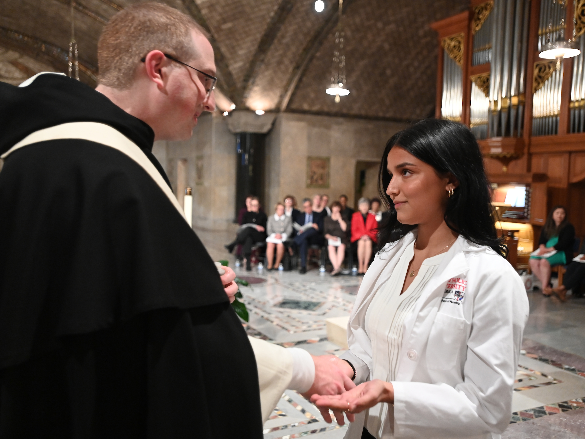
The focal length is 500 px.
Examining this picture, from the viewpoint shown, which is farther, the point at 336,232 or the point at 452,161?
the point at 336,232

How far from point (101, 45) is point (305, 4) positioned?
11.4 meters

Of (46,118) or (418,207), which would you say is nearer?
(46,118)

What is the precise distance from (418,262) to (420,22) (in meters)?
12.8

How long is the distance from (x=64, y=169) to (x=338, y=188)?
1483 centimetres

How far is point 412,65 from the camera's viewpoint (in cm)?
1455

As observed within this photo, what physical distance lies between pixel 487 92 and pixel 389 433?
9.28 m

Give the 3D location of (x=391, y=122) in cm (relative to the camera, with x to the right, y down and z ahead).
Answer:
(325, -318, 1636)

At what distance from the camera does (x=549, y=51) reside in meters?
6.34

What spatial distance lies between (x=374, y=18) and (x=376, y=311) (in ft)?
39.8

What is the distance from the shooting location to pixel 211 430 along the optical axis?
109cm

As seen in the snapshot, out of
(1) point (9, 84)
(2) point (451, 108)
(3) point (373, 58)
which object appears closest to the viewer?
(1) point (9, 84)

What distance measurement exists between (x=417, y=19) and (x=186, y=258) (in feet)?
43.8

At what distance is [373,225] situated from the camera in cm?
906

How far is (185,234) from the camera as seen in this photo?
1.09 m

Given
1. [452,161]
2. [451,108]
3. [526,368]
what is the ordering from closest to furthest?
[452,161]
[526,368]
[451,108]

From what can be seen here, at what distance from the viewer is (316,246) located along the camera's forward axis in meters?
9.32

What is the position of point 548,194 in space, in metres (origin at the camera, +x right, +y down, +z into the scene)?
(4.43, -0.43, 8.57)

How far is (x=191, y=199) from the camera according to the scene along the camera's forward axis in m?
3.66

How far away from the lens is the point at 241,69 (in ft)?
44.1

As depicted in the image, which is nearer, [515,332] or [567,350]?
[515,332]

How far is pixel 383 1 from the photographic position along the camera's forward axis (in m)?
11.9

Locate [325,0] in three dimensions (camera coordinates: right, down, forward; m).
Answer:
(0.76, -5.04, 11.50)
